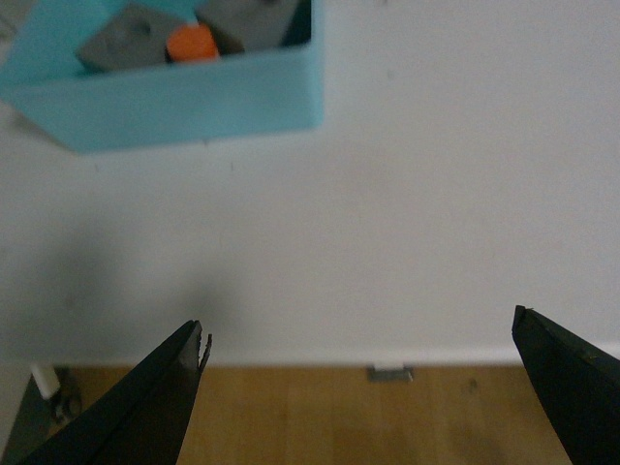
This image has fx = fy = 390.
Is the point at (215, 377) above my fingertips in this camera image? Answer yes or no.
No.
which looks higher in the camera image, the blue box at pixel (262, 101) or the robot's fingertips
The blue box at pixel (262, 101).
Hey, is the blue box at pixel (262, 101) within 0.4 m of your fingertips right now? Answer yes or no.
Yes.
